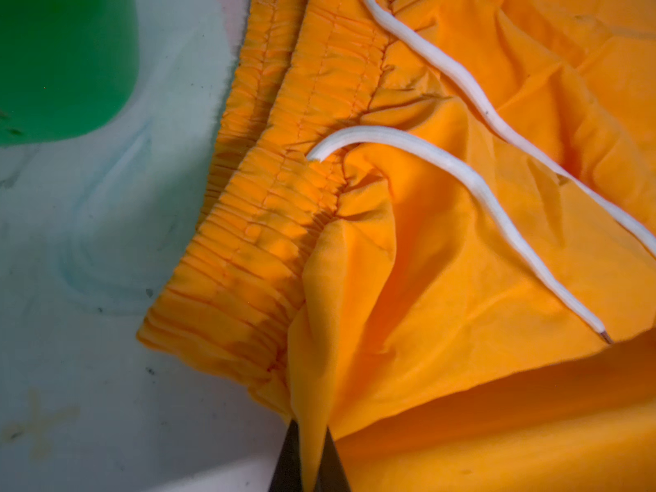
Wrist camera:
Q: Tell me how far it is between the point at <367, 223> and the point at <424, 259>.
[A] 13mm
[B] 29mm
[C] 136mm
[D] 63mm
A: [B]
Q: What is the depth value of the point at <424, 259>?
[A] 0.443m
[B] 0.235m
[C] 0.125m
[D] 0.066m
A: [C]
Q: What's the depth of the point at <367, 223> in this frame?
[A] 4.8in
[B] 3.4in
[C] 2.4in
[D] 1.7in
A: [A]
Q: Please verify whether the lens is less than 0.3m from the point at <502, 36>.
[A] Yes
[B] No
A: [A]
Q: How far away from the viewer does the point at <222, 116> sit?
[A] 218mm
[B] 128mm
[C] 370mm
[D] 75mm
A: [B]
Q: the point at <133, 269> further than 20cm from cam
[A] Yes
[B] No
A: [B]
